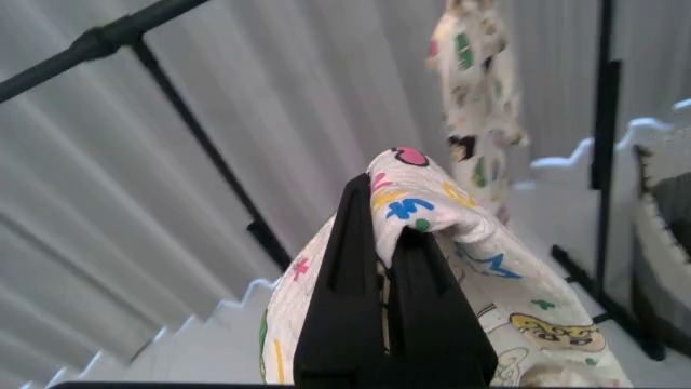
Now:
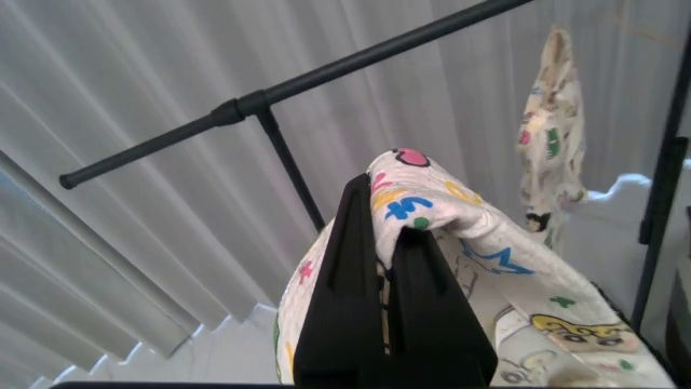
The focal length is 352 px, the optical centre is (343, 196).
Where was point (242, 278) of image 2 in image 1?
[201, 273]
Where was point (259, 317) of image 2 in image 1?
[223, 314]
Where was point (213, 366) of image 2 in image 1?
[175, 370]
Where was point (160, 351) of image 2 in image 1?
[120, 359]
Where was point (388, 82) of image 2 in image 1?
[329, 50]
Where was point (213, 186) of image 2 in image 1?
[157, 174]
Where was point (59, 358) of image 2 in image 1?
[10, 376]
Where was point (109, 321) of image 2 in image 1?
[62, 330]
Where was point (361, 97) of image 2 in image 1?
[302, 68]
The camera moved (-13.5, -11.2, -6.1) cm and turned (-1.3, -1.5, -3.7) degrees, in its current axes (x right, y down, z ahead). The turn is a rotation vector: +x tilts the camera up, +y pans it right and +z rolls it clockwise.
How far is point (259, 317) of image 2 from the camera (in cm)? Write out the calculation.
In image 1: (223, 314)
Lens distortion: small
Without the rotation = (223, 314) rotated by (1.3, 1.5, 3.7) degrees = (227, 297)
Parallax in x = 227 - 259 = -32 px
Pixels from centre = 227 - 343 = -116 px
Depth = (focal length × move right - pixels from centre × move ahead) / parallax = (352 × (-13.5) - (-116) × (-6.1)) / (-32) = (-4752 - 707.6) / (-32) = -5459.6 / (-32) = 170.6 cm
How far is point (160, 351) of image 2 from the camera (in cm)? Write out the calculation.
In image 1: (120, 359)
Lens distortion: small
Without the rotation = (120, 359) rotated by (1.3, 1.5, 3.7) degrees = (125, 333)
Parallax in x = 125 - 160 = -35 px
Pixels from centre = 125 - 343 = -218 px
Depth = (focal length × move right - pixels from centre × move ahead) / parallax = (352 × (-13.5) - (-218) × (-6.1)) / (-35) = (-4752 - 1329.8) / (-35) = -6081.8 / (-35) = 173.8 cm
